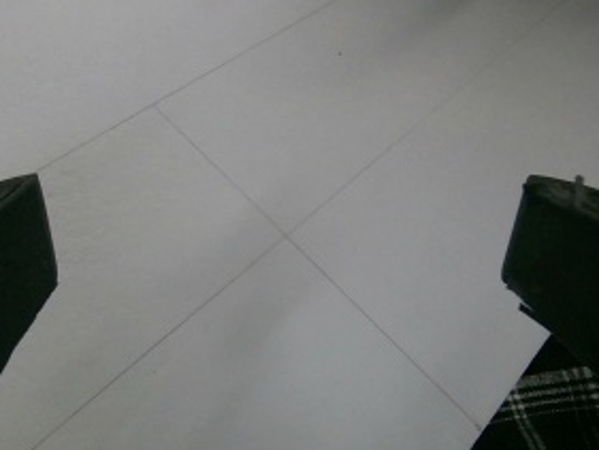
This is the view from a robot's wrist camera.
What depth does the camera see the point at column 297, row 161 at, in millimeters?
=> 225 mm
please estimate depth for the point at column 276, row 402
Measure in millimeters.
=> 171 mm
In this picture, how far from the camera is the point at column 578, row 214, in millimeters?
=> 77 mm
